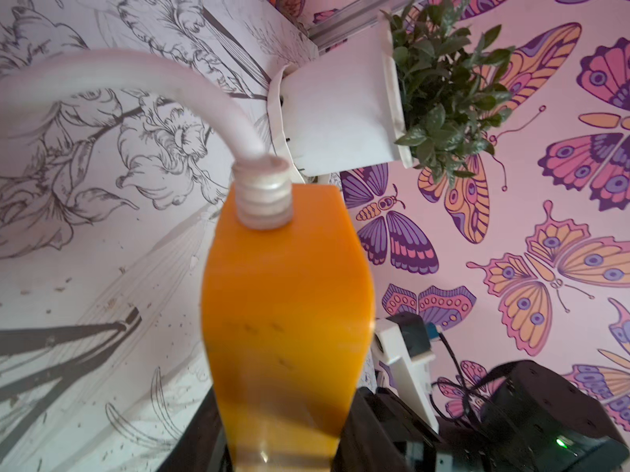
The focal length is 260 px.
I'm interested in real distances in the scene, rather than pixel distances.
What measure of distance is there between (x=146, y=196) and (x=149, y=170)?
0.02m

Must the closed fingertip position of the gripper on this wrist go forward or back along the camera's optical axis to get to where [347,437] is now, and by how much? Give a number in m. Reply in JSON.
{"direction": "back", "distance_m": 0.024}

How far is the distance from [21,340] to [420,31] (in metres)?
0.34

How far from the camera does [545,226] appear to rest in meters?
0.48

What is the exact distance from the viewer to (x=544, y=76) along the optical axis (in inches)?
17.20

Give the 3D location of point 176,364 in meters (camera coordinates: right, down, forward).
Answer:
(-0.092, 0.080, 0.168)

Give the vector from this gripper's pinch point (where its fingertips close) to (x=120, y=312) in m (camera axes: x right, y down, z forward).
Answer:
(-0.099, -0.008, 0.043)

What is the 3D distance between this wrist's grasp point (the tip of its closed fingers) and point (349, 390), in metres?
0.05

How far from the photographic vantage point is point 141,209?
15.4cm

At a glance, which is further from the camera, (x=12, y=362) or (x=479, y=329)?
(x=479, y=329)

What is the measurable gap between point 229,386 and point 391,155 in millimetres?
289

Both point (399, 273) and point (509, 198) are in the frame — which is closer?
point (509, 198)

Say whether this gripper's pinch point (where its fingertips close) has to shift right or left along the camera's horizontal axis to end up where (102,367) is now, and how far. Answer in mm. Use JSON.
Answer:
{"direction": "left", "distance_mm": 100}

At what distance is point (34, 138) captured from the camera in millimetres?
109

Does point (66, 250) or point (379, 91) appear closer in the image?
point (66, 250)

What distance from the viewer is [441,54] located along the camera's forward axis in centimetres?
24.9

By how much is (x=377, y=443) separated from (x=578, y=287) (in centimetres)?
59.8

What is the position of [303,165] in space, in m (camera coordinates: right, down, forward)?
(-0.016, -0.082, 0.330)

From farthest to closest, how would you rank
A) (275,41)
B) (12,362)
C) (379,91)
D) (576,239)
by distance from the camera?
1. (576,239)
2. (275,41)
3. (379,91)
4. (12,362)

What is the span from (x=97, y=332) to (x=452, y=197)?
54.4cm

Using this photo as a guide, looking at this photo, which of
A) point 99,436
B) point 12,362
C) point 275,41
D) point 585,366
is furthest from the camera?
point 585,366

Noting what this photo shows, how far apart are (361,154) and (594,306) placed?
0.49m

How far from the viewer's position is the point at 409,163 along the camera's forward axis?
300 mm

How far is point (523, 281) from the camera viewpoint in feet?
1.69

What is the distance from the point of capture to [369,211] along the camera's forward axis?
574 mm

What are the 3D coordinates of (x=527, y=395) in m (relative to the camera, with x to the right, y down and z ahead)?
(0.174, 0.123, 0.243)

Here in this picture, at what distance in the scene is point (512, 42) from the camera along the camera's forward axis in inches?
17.22
